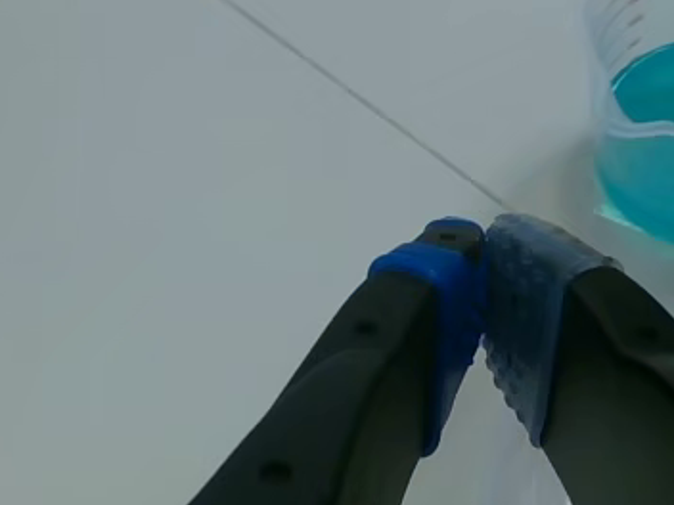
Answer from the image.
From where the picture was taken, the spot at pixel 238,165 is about 33.7 cm away.
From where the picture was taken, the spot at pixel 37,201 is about 35.7 cm away.
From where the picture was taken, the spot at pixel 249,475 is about 7.1 cm away.
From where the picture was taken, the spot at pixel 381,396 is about 8.4 cm away.
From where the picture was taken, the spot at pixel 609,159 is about 26.2 cm away.
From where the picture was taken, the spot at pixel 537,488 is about 25.0 cm away.
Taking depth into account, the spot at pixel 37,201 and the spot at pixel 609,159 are 25.3 cm apart.
